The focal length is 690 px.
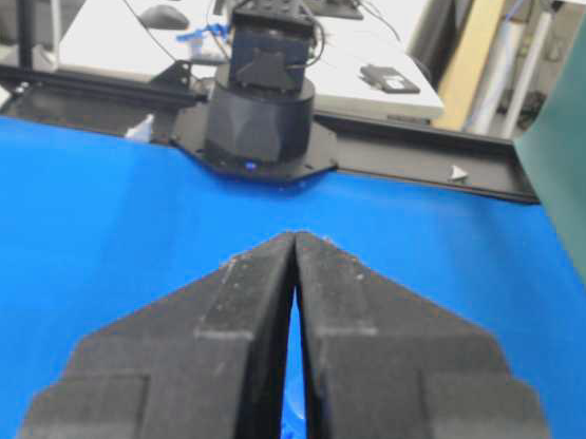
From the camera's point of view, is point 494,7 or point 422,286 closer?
point 422,286

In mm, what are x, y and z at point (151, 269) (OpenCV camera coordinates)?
(-126, 45, 613)

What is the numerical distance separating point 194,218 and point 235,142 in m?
0.125

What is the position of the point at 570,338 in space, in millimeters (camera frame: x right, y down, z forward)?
(257, 110, 632)

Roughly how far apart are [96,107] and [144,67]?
188 mm

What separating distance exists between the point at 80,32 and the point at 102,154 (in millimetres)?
469

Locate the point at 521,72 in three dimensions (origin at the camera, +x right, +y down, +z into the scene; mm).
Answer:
(896, -579, 2694)

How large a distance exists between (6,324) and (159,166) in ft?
0.996

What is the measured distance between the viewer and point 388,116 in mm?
1162

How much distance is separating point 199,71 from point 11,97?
0.981ft

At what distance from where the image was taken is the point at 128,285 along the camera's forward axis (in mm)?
588

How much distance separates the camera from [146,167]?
0.775 m

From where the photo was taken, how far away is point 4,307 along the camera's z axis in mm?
538

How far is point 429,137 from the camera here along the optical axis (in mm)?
981

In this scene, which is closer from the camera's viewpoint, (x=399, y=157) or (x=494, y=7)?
(x=399, y=157)

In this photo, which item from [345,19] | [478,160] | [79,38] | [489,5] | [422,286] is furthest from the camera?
[489,5]

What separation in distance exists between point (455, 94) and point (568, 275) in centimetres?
158.5

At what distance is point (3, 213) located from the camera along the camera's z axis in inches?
25.49

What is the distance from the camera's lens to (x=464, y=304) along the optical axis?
0.649m

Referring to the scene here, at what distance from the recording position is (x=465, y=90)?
7.300ft

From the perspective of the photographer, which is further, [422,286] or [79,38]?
[79,38]

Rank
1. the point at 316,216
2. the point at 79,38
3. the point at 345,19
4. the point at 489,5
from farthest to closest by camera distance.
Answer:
the point at 489,5
the point at 345,19
the point at 79,38
the point at 316,216

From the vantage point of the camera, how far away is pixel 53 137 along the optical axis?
2.612 feet
